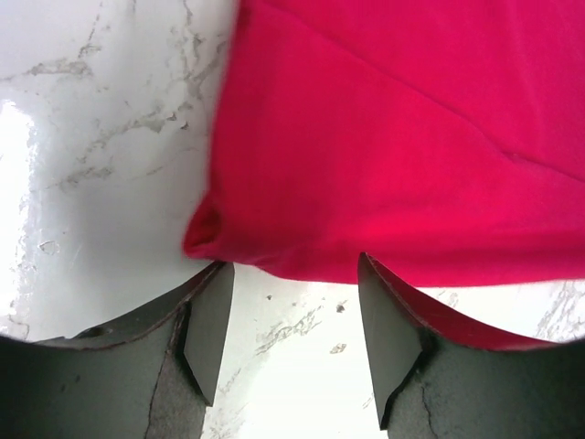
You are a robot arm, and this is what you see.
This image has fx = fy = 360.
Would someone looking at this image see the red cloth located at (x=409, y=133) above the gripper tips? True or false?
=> True.
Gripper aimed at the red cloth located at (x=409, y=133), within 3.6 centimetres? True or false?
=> False.
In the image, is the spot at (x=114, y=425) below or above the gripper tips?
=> Below.
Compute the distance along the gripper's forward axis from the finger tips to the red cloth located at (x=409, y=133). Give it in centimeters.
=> 6.5
